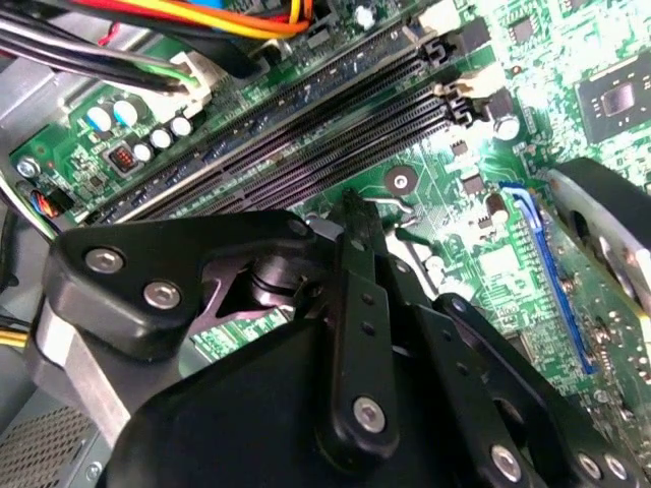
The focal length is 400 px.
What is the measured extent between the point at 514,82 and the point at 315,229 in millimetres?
78

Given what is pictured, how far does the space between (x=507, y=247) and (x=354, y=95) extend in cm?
8.6

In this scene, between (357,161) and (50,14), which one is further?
(357,161)

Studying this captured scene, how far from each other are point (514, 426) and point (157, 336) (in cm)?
8.2

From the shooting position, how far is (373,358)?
0.08 m

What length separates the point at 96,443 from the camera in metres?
0.15

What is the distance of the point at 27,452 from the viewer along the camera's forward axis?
0.17 m

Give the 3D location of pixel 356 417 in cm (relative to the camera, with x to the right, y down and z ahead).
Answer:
(0.5, 2.7, 6.2)

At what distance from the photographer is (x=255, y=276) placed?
0.366 feet

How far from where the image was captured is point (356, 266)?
4.26 inches

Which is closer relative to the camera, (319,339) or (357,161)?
(319,339)

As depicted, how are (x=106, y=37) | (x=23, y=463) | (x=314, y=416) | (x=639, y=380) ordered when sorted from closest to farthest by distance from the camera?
(x=314, y=416) → (x=639, y=380) → (x=106, y=37) → (x=23, y=463)

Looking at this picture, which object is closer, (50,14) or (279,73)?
(50,14)

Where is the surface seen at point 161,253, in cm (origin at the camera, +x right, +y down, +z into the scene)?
(-3.3, 0.2, 8.1)

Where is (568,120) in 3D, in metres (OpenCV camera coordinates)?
(0.080, -0.040, 0.131)

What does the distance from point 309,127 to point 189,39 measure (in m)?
0.06

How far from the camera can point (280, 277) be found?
11.2cm

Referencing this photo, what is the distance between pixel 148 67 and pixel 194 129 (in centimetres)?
3.8

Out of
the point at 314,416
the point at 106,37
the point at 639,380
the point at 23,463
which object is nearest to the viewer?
the point at 314,416

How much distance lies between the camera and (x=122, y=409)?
66 mm

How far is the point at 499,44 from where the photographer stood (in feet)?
0.39

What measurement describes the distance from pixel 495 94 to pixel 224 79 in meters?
0.08

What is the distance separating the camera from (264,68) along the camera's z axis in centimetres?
10.7
